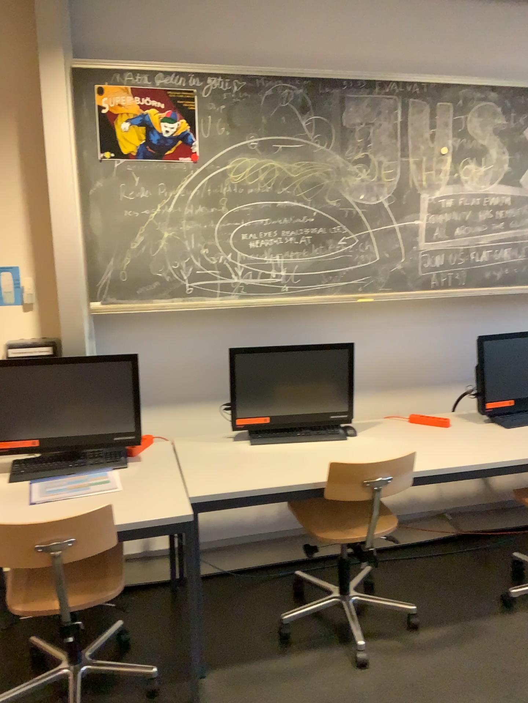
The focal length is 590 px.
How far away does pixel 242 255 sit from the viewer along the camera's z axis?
106 inches

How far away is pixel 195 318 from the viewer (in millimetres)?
2912

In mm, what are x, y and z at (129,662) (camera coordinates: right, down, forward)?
(-509, 1214, 2230)

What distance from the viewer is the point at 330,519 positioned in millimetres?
2398

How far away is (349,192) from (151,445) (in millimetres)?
1483

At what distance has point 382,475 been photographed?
220 centimetres

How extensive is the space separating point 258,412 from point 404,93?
5.38 ft

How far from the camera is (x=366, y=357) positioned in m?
3.18

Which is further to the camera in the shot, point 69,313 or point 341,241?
point 341,241

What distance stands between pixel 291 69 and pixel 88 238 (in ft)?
4.23

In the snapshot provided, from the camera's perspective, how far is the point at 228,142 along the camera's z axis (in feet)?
8.50

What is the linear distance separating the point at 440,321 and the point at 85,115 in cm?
207

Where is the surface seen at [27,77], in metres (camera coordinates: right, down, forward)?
(-1.05, -1.19, 2.60)

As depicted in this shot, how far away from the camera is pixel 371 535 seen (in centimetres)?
239

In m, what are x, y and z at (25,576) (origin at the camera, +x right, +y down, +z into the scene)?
(-0.86, 0.84, 2.11)

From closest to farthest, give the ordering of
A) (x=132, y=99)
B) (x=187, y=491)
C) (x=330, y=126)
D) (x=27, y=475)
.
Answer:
1. (x=187, y=491)
2. (x=27, y=475)
3. (x=132, y=99)
4. (x=330, y=126)

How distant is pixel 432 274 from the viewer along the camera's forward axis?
2914mm

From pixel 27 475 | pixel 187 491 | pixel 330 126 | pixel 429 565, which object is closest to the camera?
pixel 187 491

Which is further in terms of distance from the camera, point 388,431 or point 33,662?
point 388,431

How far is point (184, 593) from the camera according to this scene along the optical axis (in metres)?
2.08

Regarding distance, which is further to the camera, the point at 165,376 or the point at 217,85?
the point at 165,376

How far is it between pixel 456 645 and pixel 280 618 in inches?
28.1

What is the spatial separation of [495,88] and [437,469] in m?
1.89
